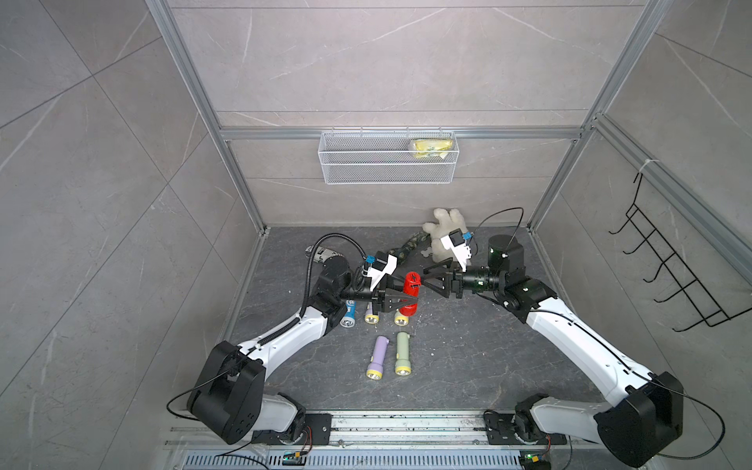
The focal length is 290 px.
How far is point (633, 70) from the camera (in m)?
0.78
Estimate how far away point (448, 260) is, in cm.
70.2
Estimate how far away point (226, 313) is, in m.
1.02
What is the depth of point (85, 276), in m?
0.54
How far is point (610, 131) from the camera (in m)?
0.83
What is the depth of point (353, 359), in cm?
87.3
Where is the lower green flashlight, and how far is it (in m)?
(402, 366), 0.821 m
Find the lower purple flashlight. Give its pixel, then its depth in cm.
(374, 372), 81.9 cm
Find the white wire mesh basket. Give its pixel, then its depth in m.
(408, 157), 0.915 m
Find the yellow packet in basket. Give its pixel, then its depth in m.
(423, 149), 0.868 m
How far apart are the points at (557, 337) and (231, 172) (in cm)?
108.6
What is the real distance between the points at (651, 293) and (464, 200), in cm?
64.6
